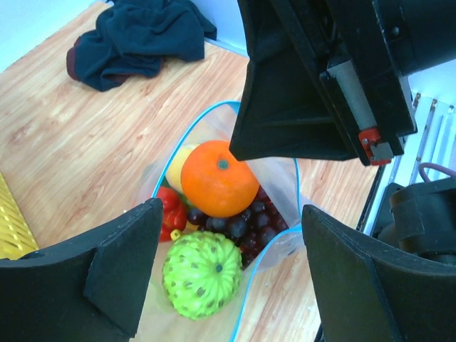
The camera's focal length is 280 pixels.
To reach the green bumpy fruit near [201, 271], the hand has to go left.
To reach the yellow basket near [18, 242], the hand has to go left.
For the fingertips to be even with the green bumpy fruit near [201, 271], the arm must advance 6 millimeters.
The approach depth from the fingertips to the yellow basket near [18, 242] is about 55 millimeters.
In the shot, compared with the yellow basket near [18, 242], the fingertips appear higher.
